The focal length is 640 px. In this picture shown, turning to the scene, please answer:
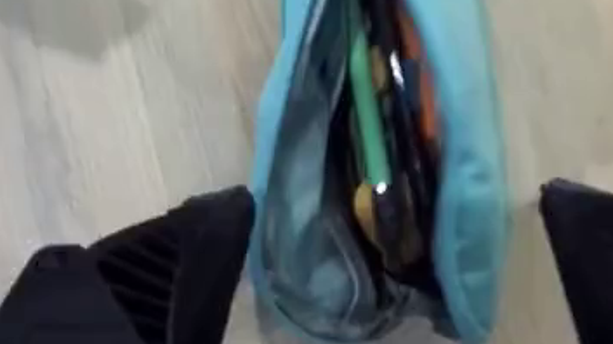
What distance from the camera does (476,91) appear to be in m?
0.226

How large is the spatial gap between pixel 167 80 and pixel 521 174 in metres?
0.182

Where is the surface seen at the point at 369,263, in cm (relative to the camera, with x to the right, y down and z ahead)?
(2.7, 3.9, 27.3)

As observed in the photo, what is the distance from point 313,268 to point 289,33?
0.089 meters

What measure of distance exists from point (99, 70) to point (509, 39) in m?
0.206

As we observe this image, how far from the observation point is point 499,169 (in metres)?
0.231

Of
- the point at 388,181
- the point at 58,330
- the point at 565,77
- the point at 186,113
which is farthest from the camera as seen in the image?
the point at 186,113

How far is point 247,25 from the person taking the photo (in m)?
0.322

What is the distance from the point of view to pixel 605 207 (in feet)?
0.508

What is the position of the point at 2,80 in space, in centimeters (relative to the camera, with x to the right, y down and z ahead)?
(-15.3, -4.7, 34.7)

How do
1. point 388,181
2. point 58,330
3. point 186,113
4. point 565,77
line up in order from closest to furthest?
point 58,330, point 388,181, point 565,77, point 186,113

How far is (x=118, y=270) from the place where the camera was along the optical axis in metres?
0.149

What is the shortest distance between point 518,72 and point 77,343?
0.237 m

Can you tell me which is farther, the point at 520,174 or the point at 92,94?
the point at 92,94

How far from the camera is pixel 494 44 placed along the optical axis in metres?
0.298

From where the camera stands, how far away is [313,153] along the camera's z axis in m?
0.244

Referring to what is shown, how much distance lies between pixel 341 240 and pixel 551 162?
0.366ft

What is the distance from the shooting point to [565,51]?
0.291 meters

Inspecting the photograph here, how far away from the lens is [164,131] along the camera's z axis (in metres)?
0.330

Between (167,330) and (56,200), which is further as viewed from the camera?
(56,200)

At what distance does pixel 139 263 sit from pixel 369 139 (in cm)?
14.0

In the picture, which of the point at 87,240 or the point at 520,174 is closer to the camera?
the point at 520,174

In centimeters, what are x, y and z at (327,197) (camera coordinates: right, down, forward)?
(0.9, 1.0, 25.8)
